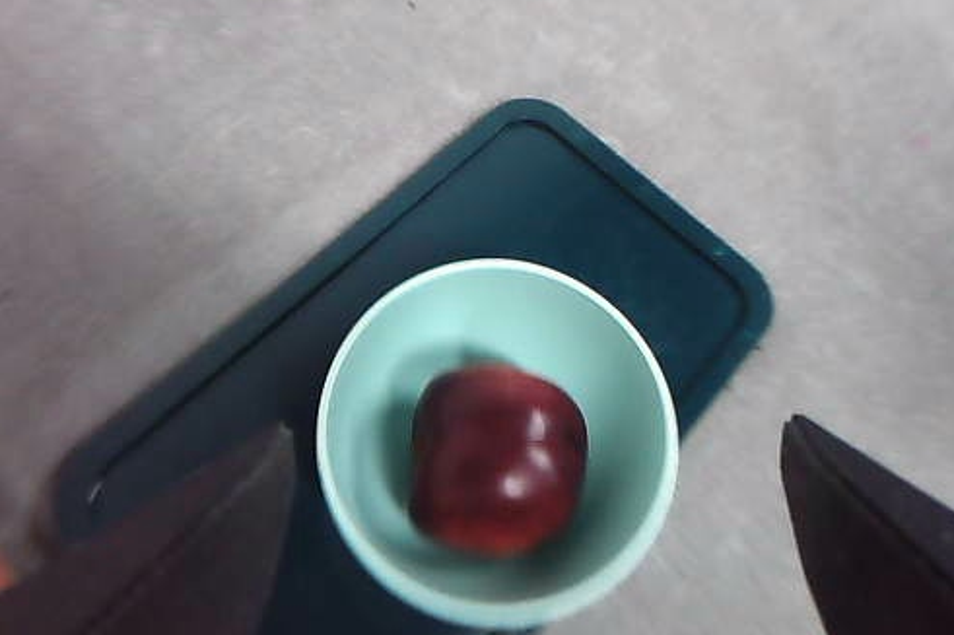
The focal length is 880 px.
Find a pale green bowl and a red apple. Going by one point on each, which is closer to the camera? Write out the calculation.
Pale green bowl: pixel (523, 315), depth: about 34.3 cm
Red apple: pixel (498, 432), depth: about 29.8 cm
Depths: 29.8 < 34.3
Closer to the camera: red apple
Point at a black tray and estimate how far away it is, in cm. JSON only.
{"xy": [523, 185], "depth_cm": 41.0}
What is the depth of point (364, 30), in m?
0.438
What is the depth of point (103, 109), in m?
0.392
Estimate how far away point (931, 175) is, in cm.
45.6
